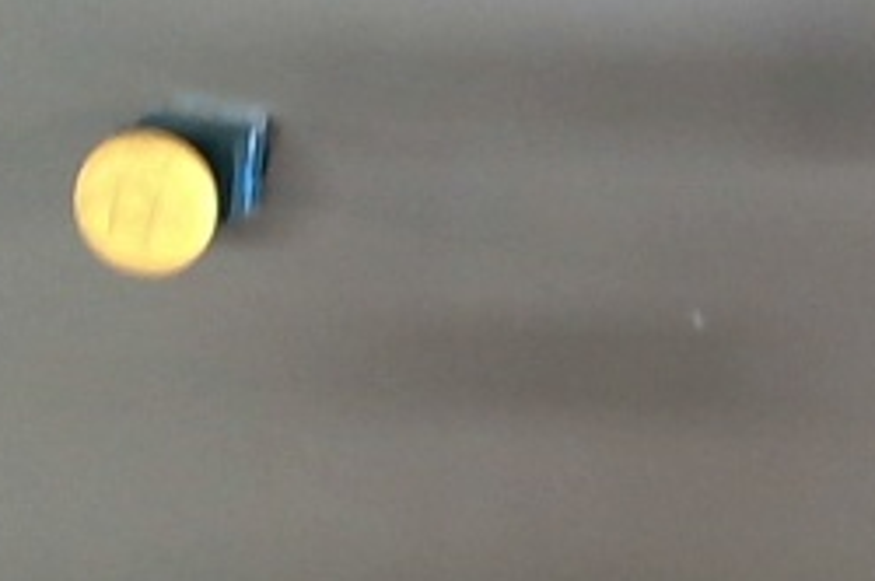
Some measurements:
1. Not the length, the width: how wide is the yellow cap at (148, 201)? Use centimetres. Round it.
4 cm.
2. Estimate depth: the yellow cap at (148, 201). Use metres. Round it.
0.37 m.
